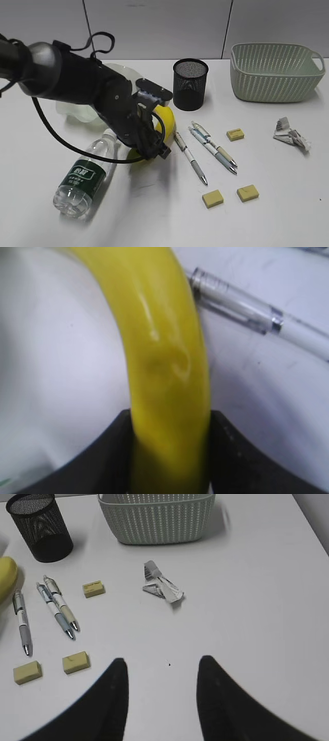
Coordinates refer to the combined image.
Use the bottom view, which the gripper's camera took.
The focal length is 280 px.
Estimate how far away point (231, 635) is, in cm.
38.9
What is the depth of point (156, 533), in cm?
49.3
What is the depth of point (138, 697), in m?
0.347
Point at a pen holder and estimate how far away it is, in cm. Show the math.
Position in the image: (39, 525)
Edge pixels: (20, 534), (62, 517)
Size in pixels = √((62 - 20)² + (534 - 517)²) = 45 px
True size ≈ 7.4 cm
Distance from the camera = focal length · true size / size in pixels = 280 · 7.4 / 45 = 46.0 cm
